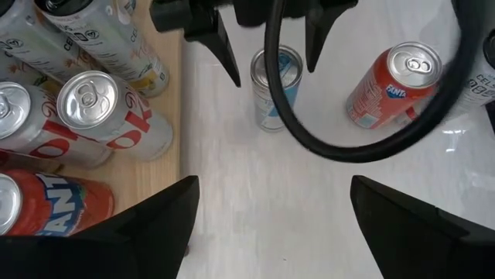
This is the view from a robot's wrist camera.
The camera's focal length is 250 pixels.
How distant is the silver-topped can located at (268, 121) from the gripper fingertips? Answer in cm. 22.9 cm
In this wrist-cam shot, should you move up or down to point straight at the red can located at (401, 77)? up
How far ahead of the fingertips is the pink-lettered can located at (105, 111), measured along the gripper's pointing direction? Answer in cm. 10.8 cm
Find the left/right offset of the pink-lettered can located at (105, 111) relative to the tips of the gripper. Answer in cm. left 13.2 cm
left/right distance from the fingertips to the red can located at (401, 77)
Answer in cm. right 14.1 cm
